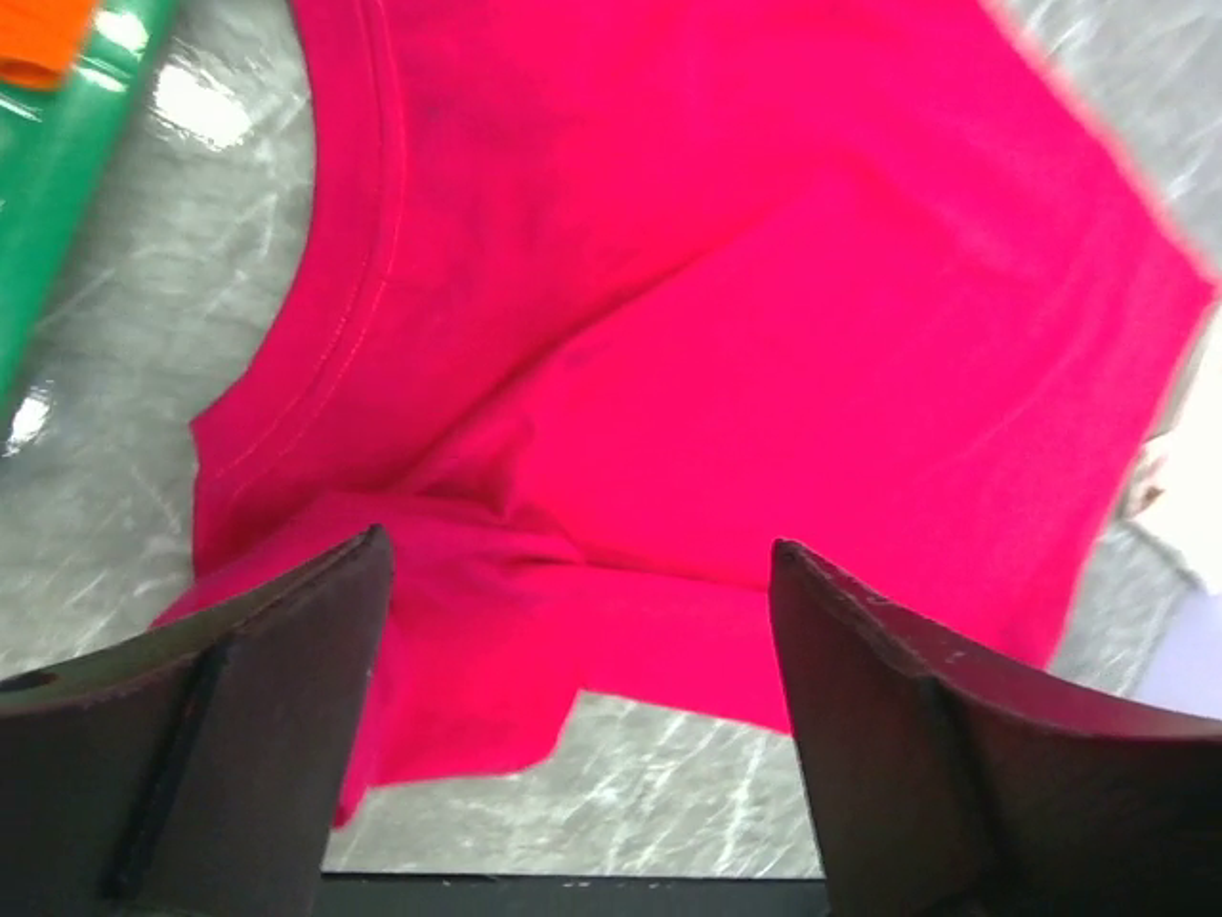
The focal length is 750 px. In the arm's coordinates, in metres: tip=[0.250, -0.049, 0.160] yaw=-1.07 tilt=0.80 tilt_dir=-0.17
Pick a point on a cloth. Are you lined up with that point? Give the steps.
Cloth: pixel (676, 285)
Going straight down, the gripper lands at: (373, 413)
Offset right in the image ≈ 0.131 m
Offset up in the image ≈ 0.042 m
Image right, in the arm's axes = (cos(yaw), sin(yaw)) = (cos(-1.07), sin(-1.07)) = (0.480, -0.877)
Image up, in the arm's axes = (-sin(yaw), cos(yaw)) = (0.877, 0.480)
Move = offset right × image right + offset up × image up = 0.131 × (0.480, -0.877) + 0.042 × (0.877, 0.480) = (0.100, -0.095) m
New position = tip + move = (0.250, -0.049) + (0.100, -0.095) = (0.350, -0.144) m
Length of the move = √(0.100² + (-0.095)²) = 0.138 m
Lined up (within 0.02 m)? 0.138 ≥ 0.02, so no
